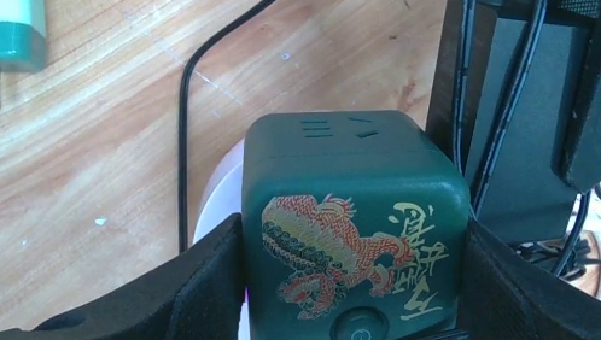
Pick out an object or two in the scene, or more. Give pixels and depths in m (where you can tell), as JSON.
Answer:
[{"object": "green cube socket", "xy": [355, 226], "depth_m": 0.123}, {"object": "thin black cable", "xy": [185, 93]}]

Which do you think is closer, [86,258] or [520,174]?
[520,174]

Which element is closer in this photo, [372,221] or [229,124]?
[372,221]

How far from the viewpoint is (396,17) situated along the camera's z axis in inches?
9.55

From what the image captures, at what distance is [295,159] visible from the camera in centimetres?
12.8

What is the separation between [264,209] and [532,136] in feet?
0.259

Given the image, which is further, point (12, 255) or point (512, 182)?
point (12, 255)

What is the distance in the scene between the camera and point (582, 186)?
0.148 metres

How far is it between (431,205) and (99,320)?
7.6 cm

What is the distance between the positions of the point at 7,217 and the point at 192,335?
159 millimetres

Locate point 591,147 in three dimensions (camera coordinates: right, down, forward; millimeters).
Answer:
(83, -6, 140)

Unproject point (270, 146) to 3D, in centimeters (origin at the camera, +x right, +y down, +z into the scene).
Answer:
(-0.7, -0.6, 13.7)

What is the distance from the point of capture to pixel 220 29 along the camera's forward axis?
22.9 centimetres

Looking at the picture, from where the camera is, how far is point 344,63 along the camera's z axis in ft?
0.782

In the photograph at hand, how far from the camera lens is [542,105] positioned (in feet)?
0.452

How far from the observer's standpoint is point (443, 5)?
0.246m

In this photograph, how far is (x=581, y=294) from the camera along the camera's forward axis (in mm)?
83

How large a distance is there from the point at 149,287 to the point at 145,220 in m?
0.135
